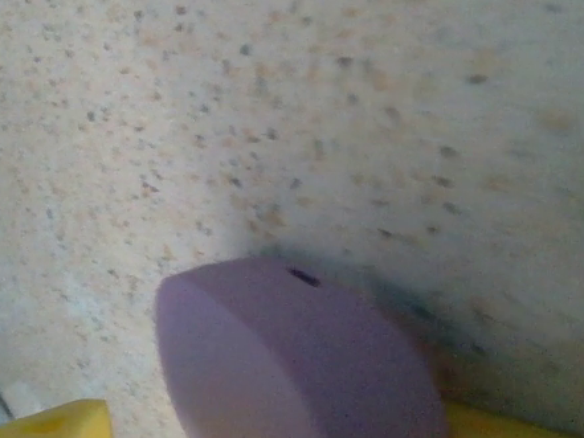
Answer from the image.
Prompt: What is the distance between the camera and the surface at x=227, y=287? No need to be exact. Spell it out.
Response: Eight centimetres

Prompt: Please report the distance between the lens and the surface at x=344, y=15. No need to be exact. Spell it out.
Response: Eight centimetres

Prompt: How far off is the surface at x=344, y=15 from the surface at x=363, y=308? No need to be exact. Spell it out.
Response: Four centimetres

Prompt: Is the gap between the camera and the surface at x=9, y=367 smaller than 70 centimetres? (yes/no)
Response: Yes

